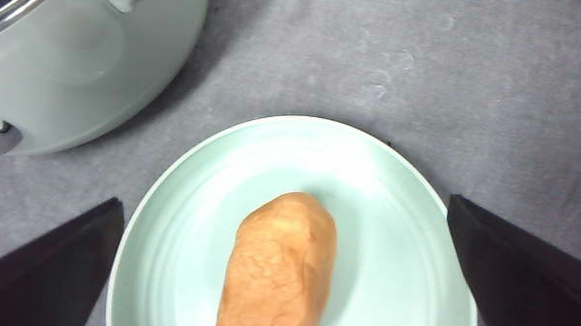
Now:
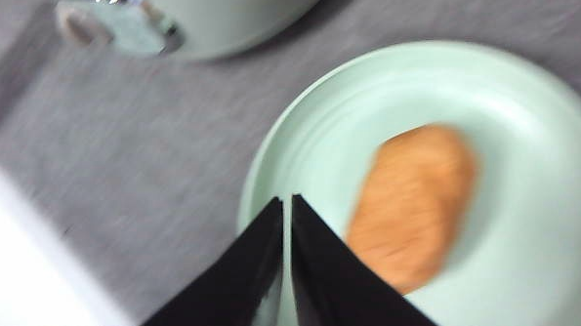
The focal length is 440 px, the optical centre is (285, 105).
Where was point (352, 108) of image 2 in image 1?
[213, 187]
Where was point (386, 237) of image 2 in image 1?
[254, 318]
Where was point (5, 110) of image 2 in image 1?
out of view
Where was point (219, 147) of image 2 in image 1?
hidden
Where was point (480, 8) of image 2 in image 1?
[317, 81]
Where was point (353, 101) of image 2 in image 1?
[214, 180]
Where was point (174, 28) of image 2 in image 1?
[8, 127]
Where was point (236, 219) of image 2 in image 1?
out of view
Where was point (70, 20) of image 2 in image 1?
out of view
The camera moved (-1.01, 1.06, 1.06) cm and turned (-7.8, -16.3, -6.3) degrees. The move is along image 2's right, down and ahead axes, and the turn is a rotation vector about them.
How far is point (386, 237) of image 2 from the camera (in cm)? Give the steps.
In image 1: (254, 318)
Lens distortion: small
Corrected for the turn = (254, 318) rotated by (7.8, 16.3, 6.3) degrees = (360, 253)
Shift in x = 360 - 386 = -26 px
Pixels from centre = 360 - 285 = 75 px
Depth = (focal length * move right - pixels from centre * move ahead) / shift = (440 * (-1.01) - 75 * 1.06) / (-26) = (-444.4 - 79.5) / (-26) = -523.9 / (-26) = 20.1 cm
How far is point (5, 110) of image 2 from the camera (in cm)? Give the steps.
In image 1: out of view, so can't triangulate
Depth: about 42.7 cm
